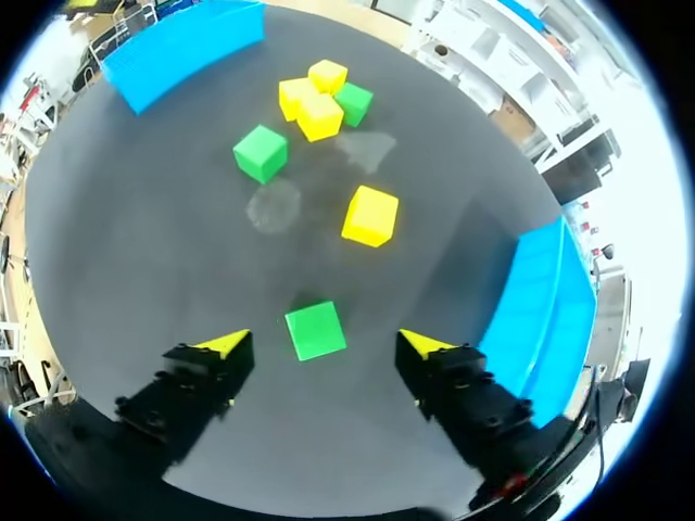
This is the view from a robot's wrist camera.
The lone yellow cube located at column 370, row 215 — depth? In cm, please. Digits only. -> 14.9
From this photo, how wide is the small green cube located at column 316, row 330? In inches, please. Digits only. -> 1.1
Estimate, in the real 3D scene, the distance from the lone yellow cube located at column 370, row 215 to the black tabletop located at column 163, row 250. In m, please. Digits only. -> 0.164
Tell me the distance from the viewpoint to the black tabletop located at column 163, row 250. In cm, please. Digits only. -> 14.9
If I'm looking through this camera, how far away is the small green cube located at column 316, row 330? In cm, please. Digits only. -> 12.4
